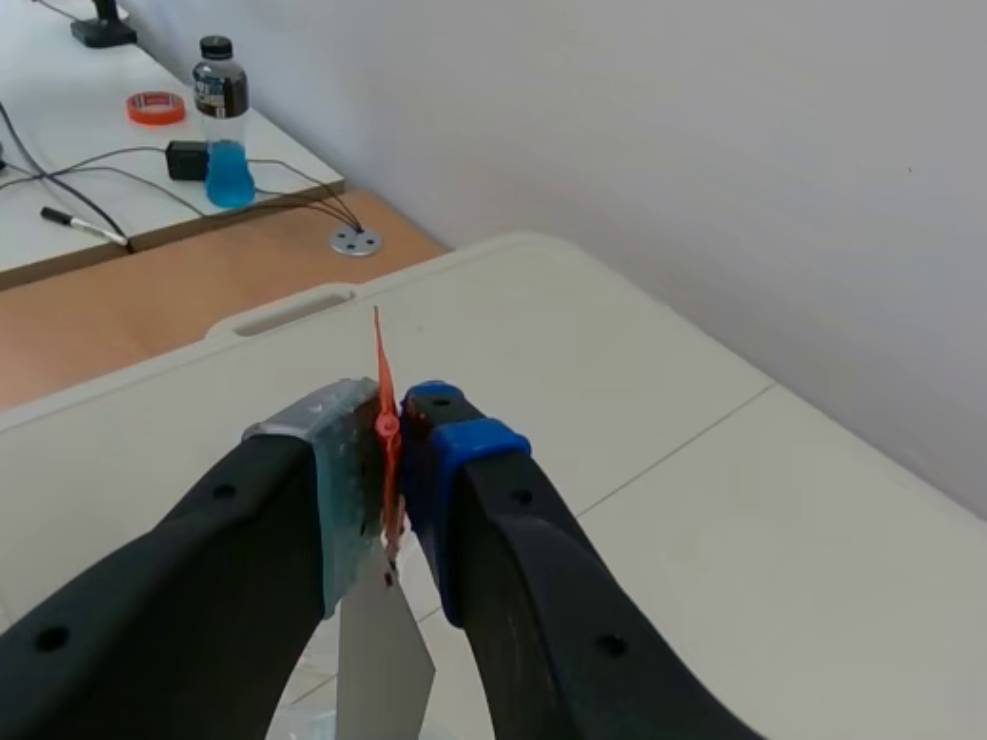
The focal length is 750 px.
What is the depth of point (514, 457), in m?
0.10
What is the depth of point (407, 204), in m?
1.11
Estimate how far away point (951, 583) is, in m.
0.46
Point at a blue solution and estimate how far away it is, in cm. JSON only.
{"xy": [231, 183], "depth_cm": 107.7}
